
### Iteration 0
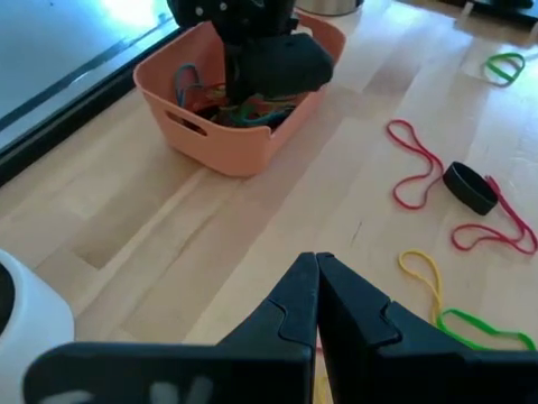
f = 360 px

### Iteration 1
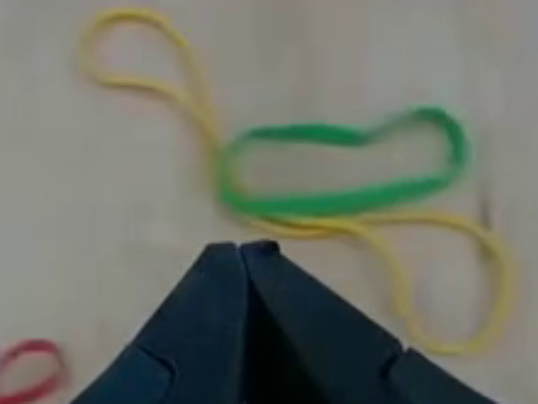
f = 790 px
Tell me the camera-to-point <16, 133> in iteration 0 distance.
That's 14.3 inches.

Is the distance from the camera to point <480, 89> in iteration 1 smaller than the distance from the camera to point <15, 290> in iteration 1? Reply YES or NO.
NO


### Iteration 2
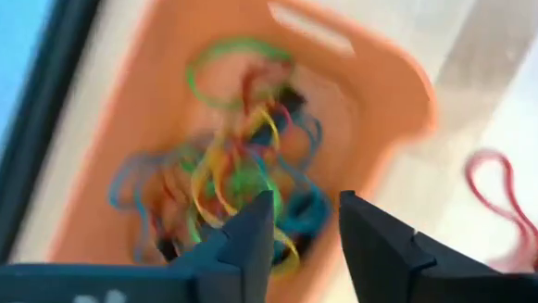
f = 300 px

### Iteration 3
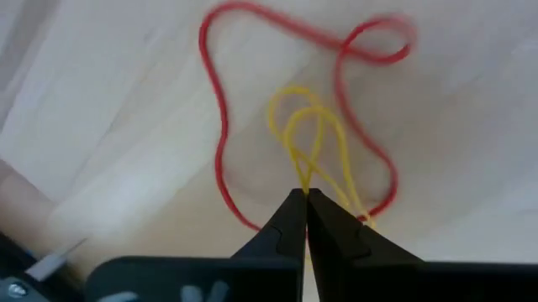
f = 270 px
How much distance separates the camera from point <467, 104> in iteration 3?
That's 3.8 inches.

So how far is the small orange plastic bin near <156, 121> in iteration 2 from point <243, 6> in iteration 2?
Approximately 3.4 inches.


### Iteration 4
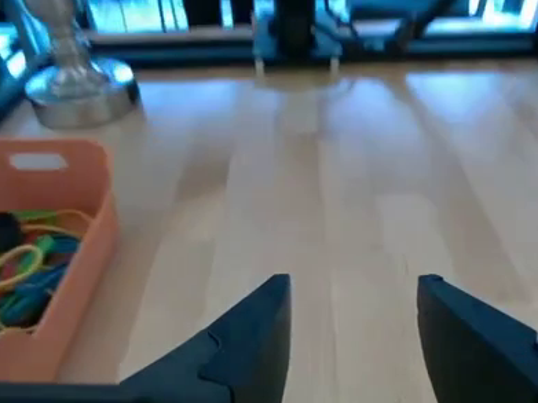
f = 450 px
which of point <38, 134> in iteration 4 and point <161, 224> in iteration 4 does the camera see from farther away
The farther one is point <38, 134> in iteration 4.

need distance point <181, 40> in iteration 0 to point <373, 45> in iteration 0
They're about 11.4 inches apart.

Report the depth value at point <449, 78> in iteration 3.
Around 3.7 inches.

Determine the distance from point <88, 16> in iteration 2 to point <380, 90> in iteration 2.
Looks like 8.1 inches.

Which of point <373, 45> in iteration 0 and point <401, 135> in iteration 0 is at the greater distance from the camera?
My answer is point <373, 45> in iteration 0.

